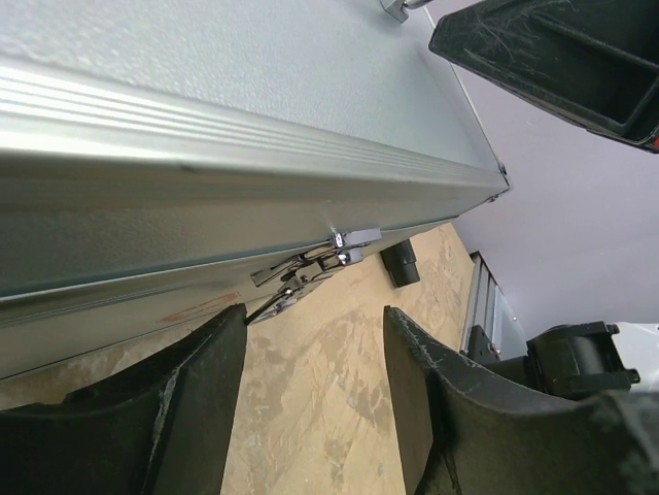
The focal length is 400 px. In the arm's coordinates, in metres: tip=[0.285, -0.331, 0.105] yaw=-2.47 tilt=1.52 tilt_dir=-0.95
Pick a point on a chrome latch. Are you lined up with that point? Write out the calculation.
Chrome latch: pixel (309, 270)
Spot straight below the gripper: (176, 379)
Error right in the image ≈ -0.010 m (as if seen from straight overhead; perspective puts the point's pixel right of the landing spot)
Error up in the image ≈ 0.011 m
Image right, in the arm's axes = (cos(yaw), sin(yaw)) = (cos(-2.47), sin(-2.47)) = (-0.783, -0.622)
Image up, in the arm's axes = (-sin(yaw), cos(yaw)) = (0.622, -0.783)
Move = error right * image right + error up * image up = -0.010 * (-0.783, -0.622) + 0.011 * (0.622, -0.783) = (0.015, -0.002) m
New position = tip + move = (0.285, -0.331) + (0.015, -0.002) = (0.300, -0.333) m
Distance to move = sqrt(0.015^2 + (-0.002)^2) = 0.015 m
Lined up (within 0.02 m)? 0.015 < 0.02, so yes
